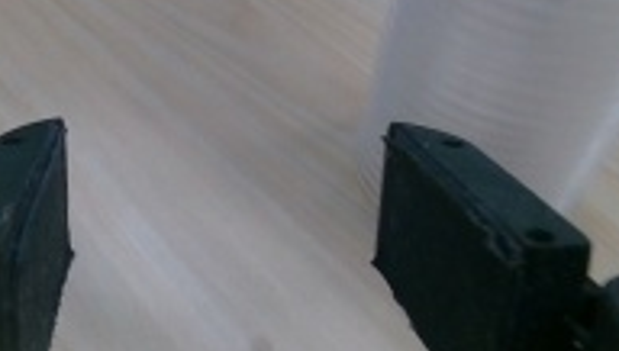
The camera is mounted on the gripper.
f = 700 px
Question: Of the point at (530, 291) and the point at (272, 114), which is a longer way from the camera?
Answer: The point at (272, 114), it's more distant.

Question: what is distance of the point at (285, 349) to the camera
I need it in m.
Answer: 0.198 m, roughly.

Question: Range to the point at (204, 101) (m)?
Answer: I'd estimate 0.263 m.

Question: Any idea how far the point at (285, 349) is from the point at (133, 265) (m)?
Answer: Approximately 0.051 m.

